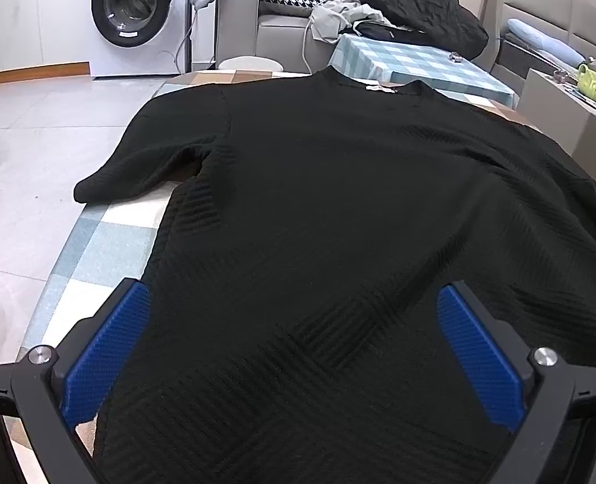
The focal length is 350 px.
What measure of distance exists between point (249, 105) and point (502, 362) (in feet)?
1.654

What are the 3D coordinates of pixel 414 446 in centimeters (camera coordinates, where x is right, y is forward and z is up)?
(7.0, 17.6, -12.9)

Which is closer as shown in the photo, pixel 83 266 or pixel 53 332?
pixel 53 332

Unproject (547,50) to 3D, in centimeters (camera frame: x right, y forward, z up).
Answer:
(201.1, 186.8, 139.5)

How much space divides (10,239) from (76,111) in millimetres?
968

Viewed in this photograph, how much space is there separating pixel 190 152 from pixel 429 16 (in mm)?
1834

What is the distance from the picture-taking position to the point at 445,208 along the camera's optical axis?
35.2 cm

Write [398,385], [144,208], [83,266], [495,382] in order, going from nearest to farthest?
[495,382]
[398,385]
[83,266]
[144,208]

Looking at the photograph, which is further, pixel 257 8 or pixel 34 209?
pixel 257 8

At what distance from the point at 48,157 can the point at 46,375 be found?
1553 millimetres

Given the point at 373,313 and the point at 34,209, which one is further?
the point at 34,209

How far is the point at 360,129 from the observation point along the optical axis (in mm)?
497

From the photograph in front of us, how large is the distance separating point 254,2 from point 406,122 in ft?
4.564

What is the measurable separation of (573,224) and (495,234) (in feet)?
0.427

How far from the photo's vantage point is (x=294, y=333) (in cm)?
22.5

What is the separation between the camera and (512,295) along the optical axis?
0.898 ft

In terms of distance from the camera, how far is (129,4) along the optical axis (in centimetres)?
155.6

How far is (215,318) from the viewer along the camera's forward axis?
230 mm

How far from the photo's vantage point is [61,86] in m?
1.708

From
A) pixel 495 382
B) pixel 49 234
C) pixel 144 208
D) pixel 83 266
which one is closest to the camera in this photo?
pixel 495 382

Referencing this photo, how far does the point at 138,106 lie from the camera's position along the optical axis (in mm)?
1564

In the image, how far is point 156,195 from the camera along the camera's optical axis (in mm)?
340

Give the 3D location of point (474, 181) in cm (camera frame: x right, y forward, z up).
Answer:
(23.1, 40.4, 7.1)
